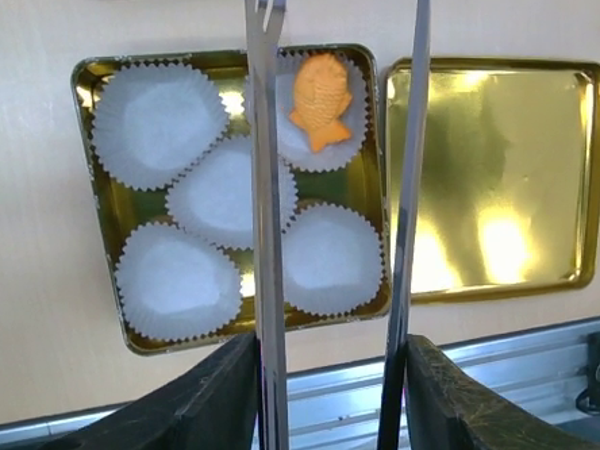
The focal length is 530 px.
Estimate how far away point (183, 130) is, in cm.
31.7
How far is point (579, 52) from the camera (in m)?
0.396
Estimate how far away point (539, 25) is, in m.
0.385
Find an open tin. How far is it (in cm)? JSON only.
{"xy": [104, 211], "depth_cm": 30.9}
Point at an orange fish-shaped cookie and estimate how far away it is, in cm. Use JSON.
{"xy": [319, 97], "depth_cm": 32.7}
